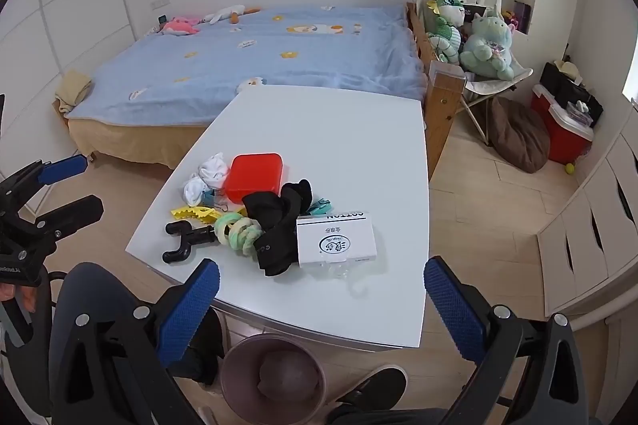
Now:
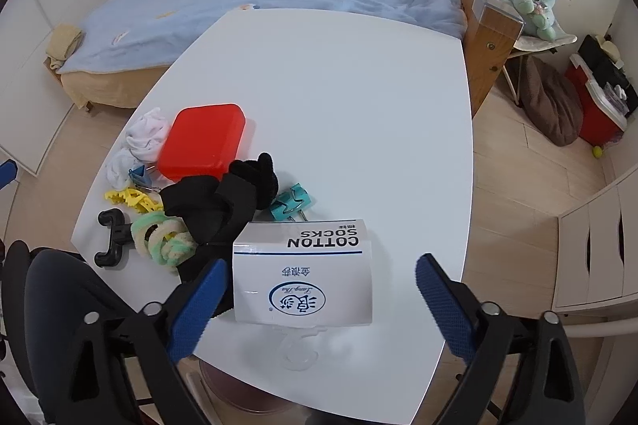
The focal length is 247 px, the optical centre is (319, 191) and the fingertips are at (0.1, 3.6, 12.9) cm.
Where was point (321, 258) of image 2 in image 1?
[345, 222]
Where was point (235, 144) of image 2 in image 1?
[279, 178]
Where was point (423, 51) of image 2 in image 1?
[393, 114]
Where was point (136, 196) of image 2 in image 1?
[205, 211]
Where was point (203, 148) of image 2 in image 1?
[259, 179]
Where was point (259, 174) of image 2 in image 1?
[303, 190]
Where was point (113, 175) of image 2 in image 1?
[189, 194]
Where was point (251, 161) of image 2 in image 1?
[296, 183]
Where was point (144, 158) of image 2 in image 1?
[212, 184]
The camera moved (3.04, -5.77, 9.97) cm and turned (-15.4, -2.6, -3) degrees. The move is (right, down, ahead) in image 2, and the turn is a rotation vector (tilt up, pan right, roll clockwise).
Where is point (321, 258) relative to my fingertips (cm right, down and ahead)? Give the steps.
Match in image 1: (345, 222)
Lens distortion: small
Without the rotation = (345, 222) rotated by (15.4, 2.6, 3) degrees = (357, 157)
Parallax in y = 157 - 258 = -101 px
Pixels from centre = 157 - 191 = -34 px
Depth = (focal length * move down - pixels from centre * move ahead) / parallax = (247 * (-5.77) - (-34) * 9.97) / (-101) = (-1425.19 - (-338.98)) / (-101) = -1086.21 / (-101) = 10.8 cm
Right of the camera = (x - centre x) * depth / focal length = (321 - 319) * 10.8 / 247 = 0.1 cm
Down from the camera = (y - centre y) * depth / focal length = (258 - 191) * 10.8 / 247 = 2.9 cm
Offset = (right, down, depth) - fingertips = (0.1, 2.9, 10.8) - (0.1, 3.6, 12.9) = (0.0, -0.7, -2.1) cm
If I closed now, would that point be between the fingertips? maybe
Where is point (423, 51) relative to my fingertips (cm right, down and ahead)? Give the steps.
Match in image 1: (393, 114)
Lens distortion: too large to triangulate
Depth ~ 21.7 cm
Right of the camera ~ 11.1 cm
Down from the camera ~ -15.0 cm
Offset = (right, down, depth) - fingertips = (11.1, -15.0, 21.7) - (0.1, 3.6, 12.9) = (11.0, -18.6, 8.8) cm
If I closed now, would that point be between the fingertips? no
